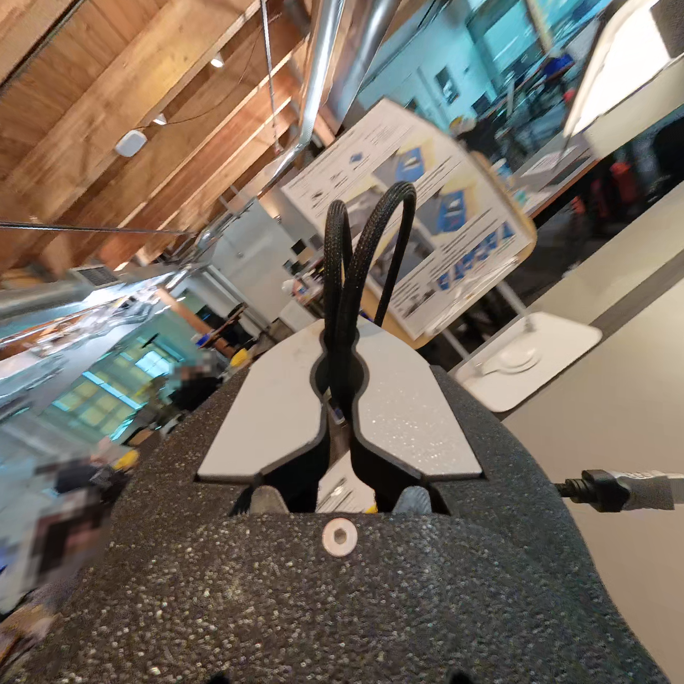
> Camera distance of the spot at pixel <409, 213>? (in centimetres)
14.6 cm
> I'm trying to tell which is farther from the camera, the spot at pixel <554, 108> or the spot at pixel <626, 313>.
the spot at pixel <554, 108>
> The spot at pixel <119, 31> is how far from the camera? (in centimetres)
217.5 cm
> How far would I have to move to get from the spot at pixel <119, 31> to the spot at pixel <321, 601> in a straight line? (in centimetres)
362.2 cm
> Give me the range from the camera to the spot at pixel <298, 490>. (in centimetres)
7.4 cm
> The spot at pixel <321, 601> — depth? (in centimetres)
4.3 cm
> The spot at pixel <127, 192> — depth? (in centimetres)
364.5 cm
